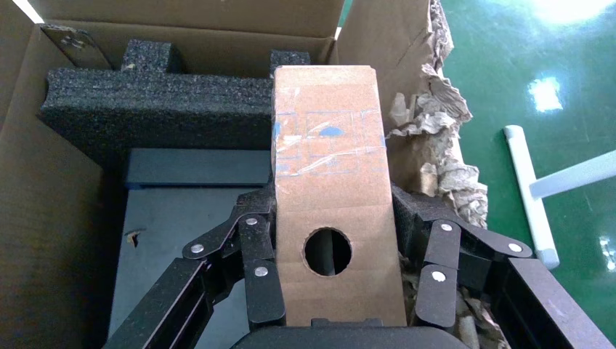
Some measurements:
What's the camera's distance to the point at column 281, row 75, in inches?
The point at column 281, row 75 sits about 6.0 in away.

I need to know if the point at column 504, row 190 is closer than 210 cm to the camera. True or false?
True.

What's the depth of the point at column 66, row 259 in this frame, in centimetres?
Its depth is about 31.2 cm.

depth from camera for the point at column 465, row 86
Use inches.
Roughly 57.5 in.

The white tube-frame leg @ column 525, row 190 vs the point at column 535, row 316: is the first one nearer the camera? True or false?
False.

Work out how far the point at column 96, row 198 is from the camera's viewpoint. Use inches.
14.5 in from the camera.

